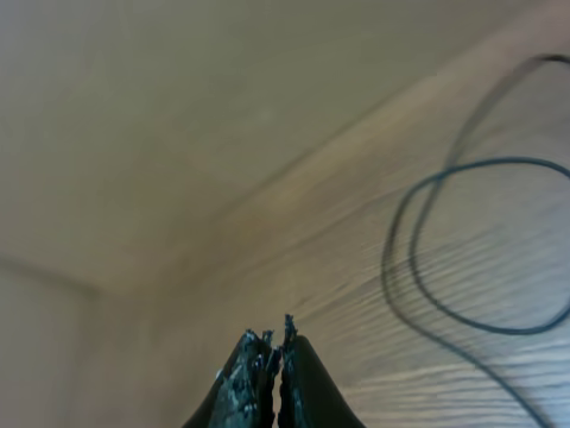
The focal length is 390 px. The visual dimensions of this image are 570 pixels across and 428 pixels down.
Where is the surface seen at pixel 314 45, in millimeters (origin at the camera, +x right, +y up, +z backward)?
(39, 224, -512)

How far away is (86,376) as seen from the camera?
987 mm

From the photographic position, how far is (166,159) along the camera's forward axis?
0.688 meters

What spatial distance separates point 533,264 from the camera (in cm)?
35.5

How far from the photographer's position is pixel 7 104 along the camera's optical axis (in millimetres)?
586

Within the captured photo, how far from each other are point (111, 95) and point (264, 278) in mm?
367

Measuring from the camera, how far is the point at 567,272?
1.098 feet

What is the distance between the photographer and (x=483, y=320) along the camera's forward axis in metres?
0.367

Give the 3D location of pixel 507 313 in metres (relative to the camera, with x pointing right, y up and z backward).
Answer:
(0.205, -0.091, -0.355)

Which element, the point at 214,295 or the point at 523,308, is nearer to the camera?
the point at 523,308

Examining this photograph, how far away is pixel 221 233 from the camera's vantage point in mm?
775

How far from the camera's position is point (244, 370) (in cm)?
7.1

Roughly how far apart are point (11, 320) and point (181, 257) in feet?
1.703

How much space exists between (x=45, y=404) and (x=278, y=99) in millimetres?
969

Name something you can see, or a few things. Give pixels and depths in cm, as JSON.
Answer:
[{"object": "beige wall", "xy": [143, 107], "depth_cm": 59.4}]

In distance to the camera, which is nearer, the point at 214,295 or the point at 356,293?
the point at 356,293

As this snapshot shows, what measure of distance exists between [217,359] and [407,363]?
33.8 cm

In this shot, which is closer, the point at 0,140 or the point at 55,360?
the point at 0,140
